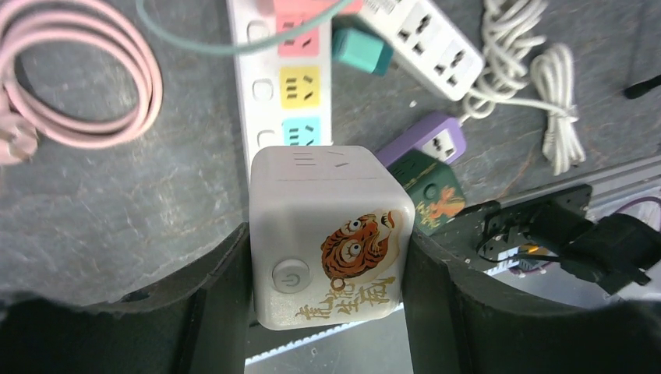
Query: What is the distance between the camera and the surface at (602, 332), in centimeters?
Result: 3.8 cm
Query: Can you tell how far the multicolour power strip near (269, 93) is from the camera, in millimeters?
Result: 276 mm
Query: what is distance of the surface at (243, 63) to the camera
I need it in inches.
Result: 10.3 in
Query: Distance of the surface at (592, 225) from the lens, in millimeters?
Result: 428 mm
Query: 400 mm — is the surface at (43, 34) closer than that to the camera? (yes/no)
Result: yes
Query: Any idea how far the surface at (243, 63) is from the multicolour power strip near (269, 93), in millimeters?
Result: 30 mm
